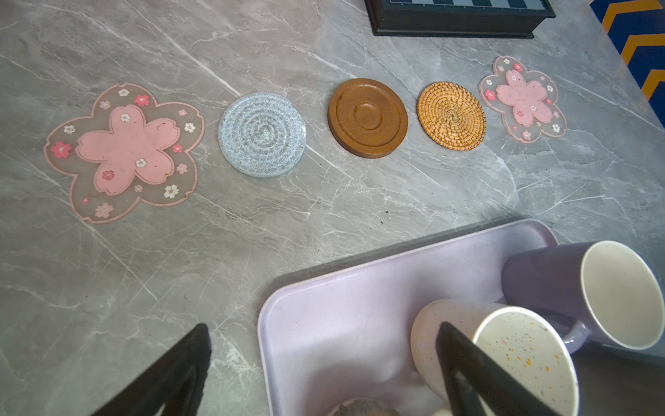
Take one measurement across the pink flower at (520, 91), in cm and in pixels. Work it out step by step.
True span ~ 9.6 cm
Opposite edges: (506, 74), (546, 122)
Apparent span = sqrt((546 - 506)**2 + (122 - 74)**2) = 62 px
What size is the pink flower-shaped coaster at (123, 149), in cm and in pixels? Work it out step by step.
True span ~ 14.6 cm
Opposite edges: (101, 94), (160, 206)
Apparent span = sqrt((160 - 101)**2 + (206 - 94)**2) = 127 px
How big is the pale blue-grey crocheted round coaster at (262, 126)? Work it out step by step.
True span ~ 10.2 cm
Opposite edges: (218, 134), (305, 134)
Apparent span = 305 - 218 = 87 px
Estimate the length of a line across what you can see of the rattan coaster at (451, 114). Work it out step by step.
True span ~ 10.8 cm
Opposite edges: (425, 89), (479, 144)
Apparent span = sqrt((479 - 425)**2 + (144 - 89)**2) = 77 px
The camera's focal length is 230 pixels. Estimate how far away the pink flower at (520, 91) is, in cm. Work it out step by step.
Distance from the camera = focal length * true span / apparent span = 230 * 9.6 / 62 = 35.6 cm
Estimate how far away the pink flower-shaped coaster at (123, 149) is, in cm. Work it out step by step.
Distance from the camera = focal length * true span / apparent span = 230 * 14.6 / 127 = 26.4 cm
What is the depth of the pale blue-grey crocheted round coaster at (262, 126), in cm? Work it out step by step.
Distance from the camera = focal length * true span / apparent span = 230 * 10.2 / 87 = 27.0 cm
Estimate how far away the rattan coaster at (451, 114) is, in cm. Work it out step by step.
Distance from the camera = focal length * true span / apparent span = 230 * 10.8 / 77 = 32.3 cm
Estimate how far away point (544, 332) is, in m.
0.18
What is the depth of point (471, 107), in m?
0.35
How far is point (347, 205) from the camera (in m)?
0.28
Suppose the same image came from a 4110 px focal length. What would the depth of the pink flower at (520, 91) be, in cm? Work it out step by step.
Distance from the camera = focal length * true span / apparent span = 4110 * 9.6 / 62 = 636.4 cm
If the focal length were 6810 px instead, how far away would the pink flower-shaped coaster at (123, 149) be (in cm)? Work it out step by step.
Distance from the camera = focal length * true span / apparent span = 6810 * 14.6 / 127 = 782.9 cm
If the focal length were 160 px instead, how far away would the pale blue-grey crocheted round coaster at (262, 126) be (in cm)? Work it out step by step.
Distance from the camera = focal length * true span / apparent span = 160 * 10.2 / 87 = 18.8 cm
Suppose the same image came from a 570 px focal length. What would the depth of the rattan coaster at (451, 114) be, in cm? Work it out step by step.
Distance from the camera = focal length * true span / apparent span = 570 * 10.8 / 77 = 79.9 cm
